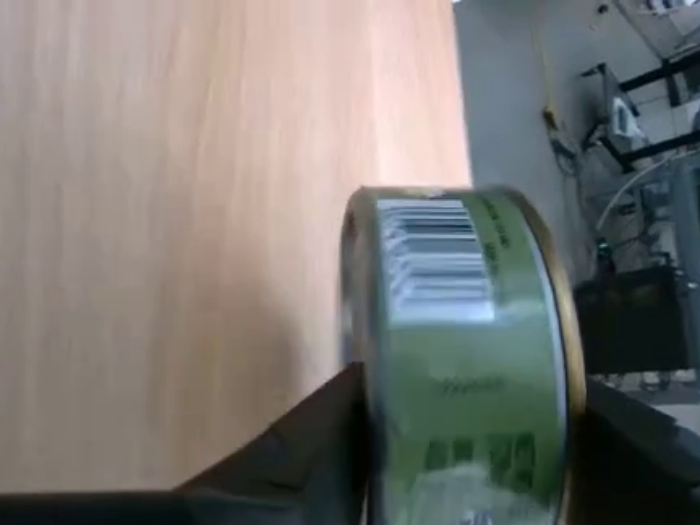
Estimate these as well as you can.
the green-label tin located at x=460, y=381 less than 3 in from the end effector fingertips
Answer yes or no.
Yes
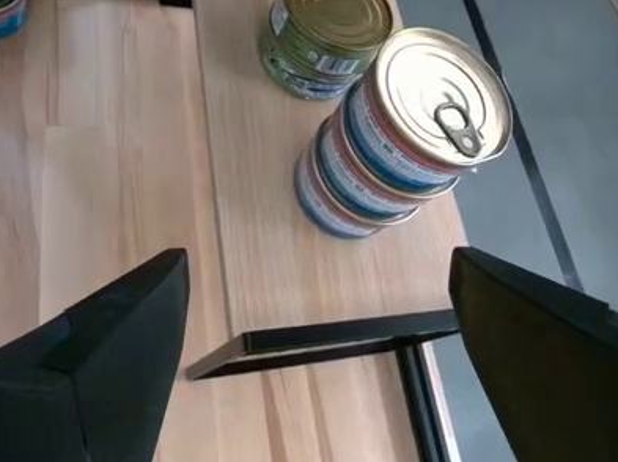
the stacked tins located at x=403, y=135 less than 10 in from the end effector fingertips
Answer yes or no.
Yes
